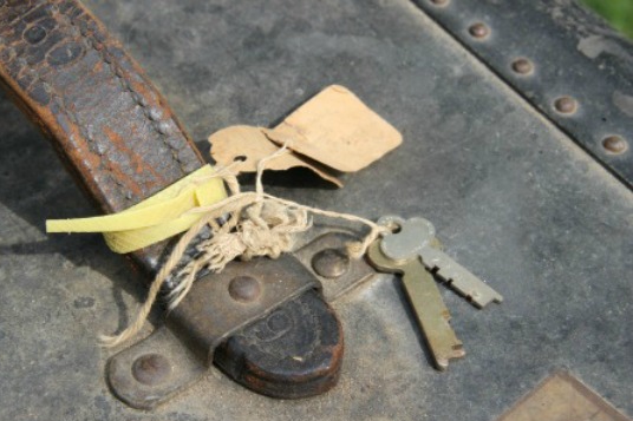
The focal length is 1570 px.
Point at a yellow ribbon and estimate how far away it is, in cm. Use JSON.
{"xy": [150, 215], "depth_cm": 40.6}
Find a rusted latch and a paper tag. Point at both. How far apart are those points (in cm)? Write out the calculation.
Rusted latch: at (249, 329), depth ≈ 41.2 cm
Paper tag: at (313, 137), depth ≈ 46.1 cm
Difference in the image plane ≈ 5.7 cm
Depth difference = 46.1 - 41.2 = 4.9 cm
Total distance = √(difference in the image plane² + depth difference²) = √(5.7² + 4.9²) = 7.5 cm
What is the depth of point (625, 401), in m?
0.421
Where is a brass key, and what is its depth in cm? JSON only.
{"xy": [418, 283], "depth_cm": 43.9}
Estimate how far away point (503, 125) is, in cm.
48.0
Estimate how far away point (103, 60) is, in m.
0.419
